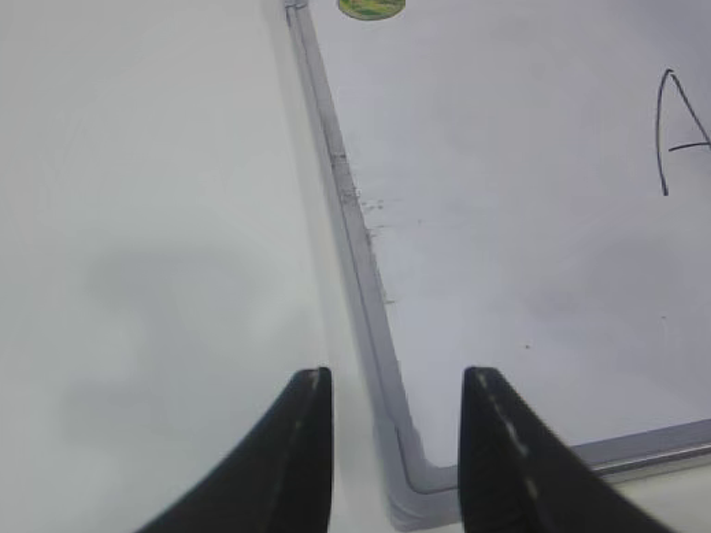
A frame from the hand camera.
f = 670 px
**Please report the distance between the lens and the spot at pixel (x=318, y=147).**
17.3 inches

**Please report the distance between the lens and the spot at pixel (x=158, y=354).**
13.9 inches

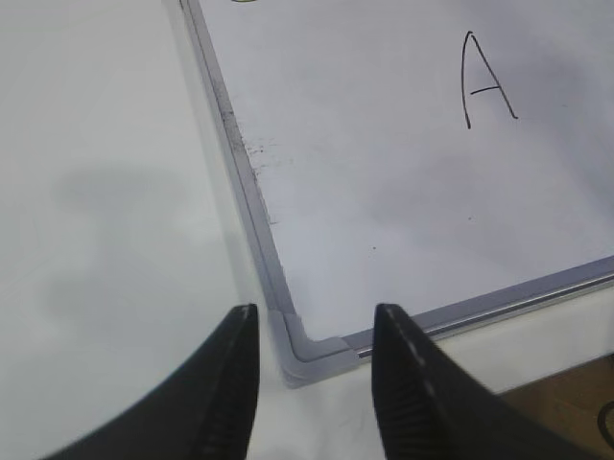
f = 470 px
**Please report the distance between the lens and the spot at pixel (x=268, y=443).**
10.5 inches

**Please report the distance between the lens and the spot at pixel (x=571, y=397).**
12.3 inches

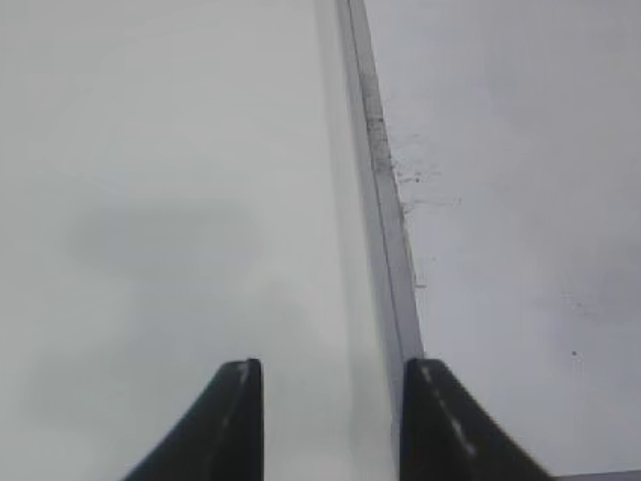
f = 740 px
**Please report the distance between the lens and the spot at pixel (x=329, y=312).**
13.9 inches

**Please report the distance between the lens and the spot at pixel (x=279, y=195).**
15.7 inches

